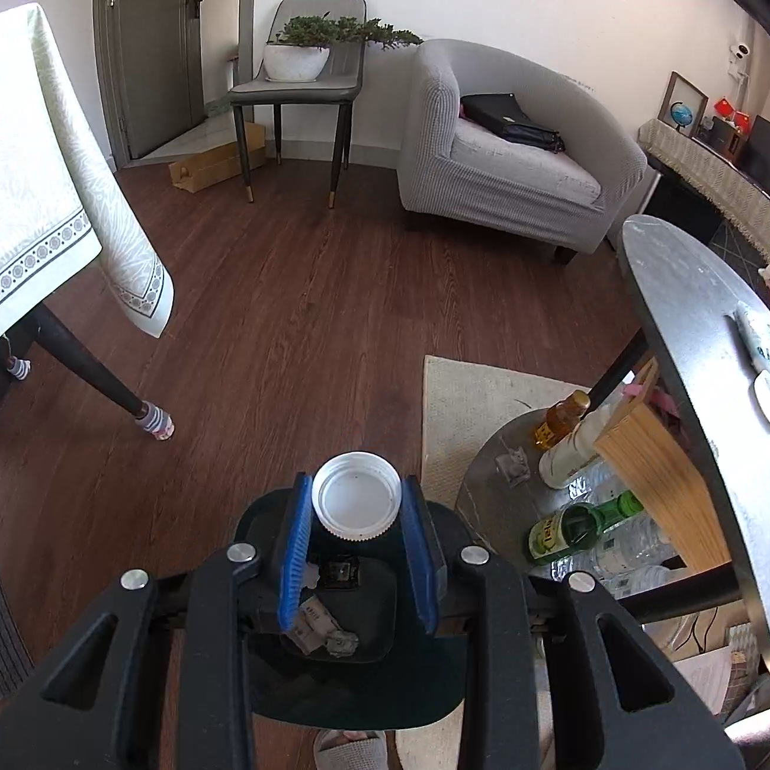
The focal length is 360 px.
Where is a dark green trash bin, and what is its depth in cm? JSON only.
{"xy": [359, 682], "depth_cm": 42.0}
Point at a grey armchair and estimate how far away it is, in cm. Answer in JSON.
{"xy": [513, 160], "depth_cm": 76.5}
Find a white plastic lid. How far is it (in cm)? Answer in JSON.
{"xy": [358, 502], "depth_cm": 12.5}
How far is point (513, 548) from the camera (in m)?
0.442
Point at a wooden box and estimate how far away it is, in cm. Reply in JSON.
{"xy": [650, 468], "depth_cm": 24.2}
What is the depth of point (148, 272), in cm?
34.1
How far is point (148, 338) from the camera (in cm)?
76.5
